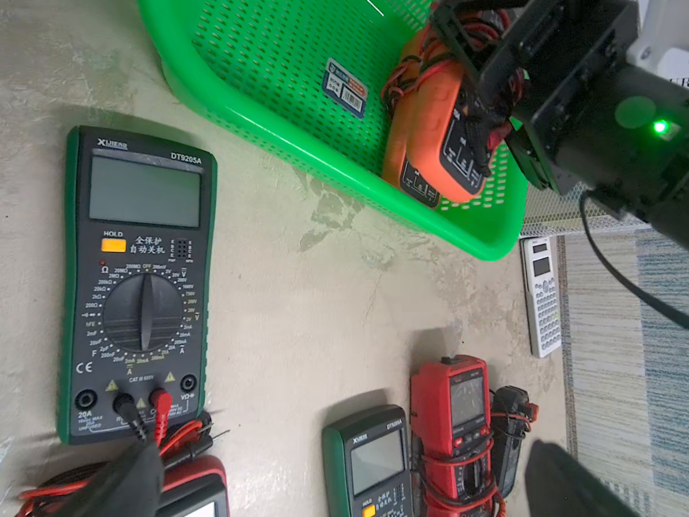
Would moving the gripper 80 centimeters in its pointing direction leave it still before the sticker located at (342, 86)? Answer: no
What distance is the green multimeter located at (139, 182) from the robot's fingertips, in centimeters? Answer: 20 centimeters
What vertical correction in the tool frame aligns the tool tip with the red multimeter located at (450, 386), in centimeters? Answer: 20 centimeters down
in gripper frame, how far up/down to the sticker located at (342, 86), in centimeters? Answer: 5 centimeters up
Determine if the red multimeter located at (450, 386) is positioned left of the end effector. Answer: no
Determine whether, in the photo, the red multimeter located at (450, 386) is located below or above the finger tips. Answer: above
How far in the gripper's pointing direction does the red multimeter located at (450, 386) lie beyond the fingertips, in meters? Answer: 0.21 meters
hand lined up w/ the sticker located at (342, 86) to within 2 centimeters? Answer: no
